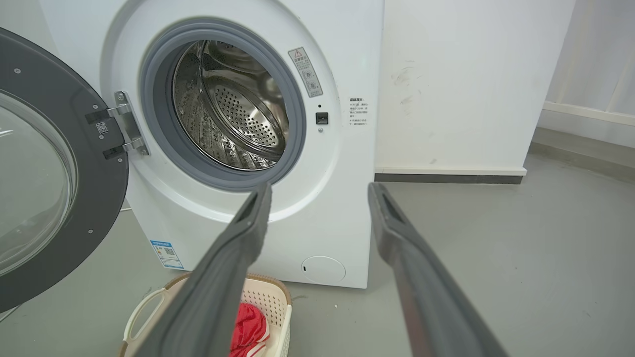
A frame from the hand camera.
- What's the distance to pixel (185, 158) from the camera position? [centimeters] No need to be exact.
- 55 cm.
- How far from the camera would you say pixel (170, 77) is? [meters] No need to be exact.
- 0.51 m.
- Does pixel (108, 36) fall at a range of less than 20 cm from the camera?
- No.
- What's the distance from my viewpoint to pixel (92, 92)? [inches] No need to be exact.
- 17 in.
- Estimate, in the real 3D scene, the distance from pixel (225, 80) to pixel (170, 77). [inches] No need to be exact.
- 13 in.
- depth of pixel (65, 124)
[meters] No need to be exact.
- 0.40 m.
